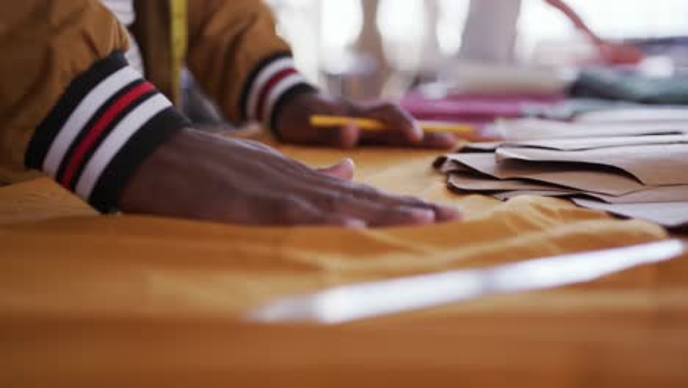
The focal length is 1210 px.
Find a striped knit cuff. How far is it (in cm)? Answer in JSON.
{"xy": [102, 131], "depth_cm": 70.8}
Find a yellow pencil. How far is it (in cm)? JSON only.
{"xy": [382, 127], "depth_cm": 105.4}
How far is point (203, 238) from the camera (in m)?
0.651
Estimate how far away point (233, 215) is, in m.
0.677
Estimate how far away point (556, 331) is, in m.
0.572
